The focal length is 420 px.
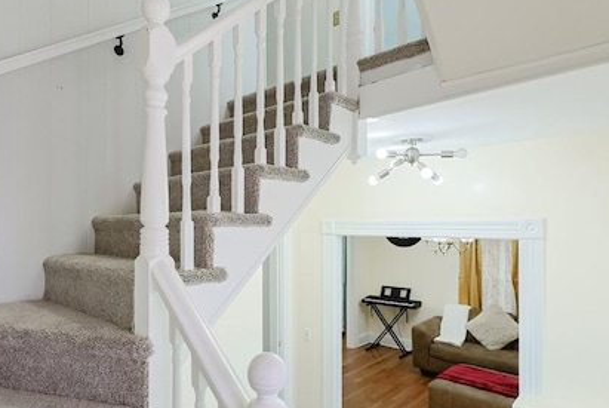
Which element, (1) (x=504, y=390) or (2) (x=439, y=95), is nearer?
(2) (x=439, y=95)

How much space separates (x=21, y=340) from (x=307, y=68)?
321 cm

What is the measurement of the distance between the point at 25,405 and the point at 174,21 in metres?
2.20

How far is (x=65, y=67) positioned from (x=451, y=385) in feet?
14.8

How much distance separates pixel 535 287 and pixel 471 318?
3475 millimetres

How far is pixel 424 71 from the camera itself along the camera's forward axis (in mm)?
1802

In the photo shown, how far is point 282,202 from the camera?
169cm

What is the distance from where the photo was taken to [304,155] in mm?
1790

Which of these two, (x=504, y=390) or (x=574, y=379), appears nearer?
(x=574, y=379)

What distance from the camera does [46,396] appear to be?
112 centimetres

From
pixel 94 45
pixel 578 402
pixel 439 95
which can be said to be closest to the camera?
pixel 439 95

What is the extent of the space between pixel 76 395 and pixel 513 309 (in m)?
6.12

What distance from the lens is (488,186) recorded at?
3161 mm

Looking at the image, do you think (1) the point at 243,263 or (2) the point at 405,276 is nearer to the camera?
(1) the point at 243,263

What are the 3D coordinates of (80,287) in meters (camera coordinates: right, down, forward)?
(-0.86, 0.32, 1.50)

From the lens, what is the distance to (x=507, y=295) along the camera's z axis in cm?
620

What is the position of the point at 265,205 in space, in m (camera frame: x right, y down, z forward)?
(-0.16, 0.01, 1.63)

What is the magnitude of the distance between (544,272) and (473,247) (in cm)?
364

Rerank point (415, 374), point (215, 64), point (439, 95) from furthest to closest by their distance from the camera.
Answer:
point (415, 374)
point (439, 95)
point (215, 64)

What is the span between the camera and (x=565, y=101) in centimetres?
192

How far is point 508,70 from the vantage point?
5.25ft

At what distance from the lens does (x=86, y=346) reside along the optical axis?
111cm

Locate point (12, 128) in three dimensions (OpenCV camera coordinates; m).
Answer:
(-1.30, -0.34, 1.73)
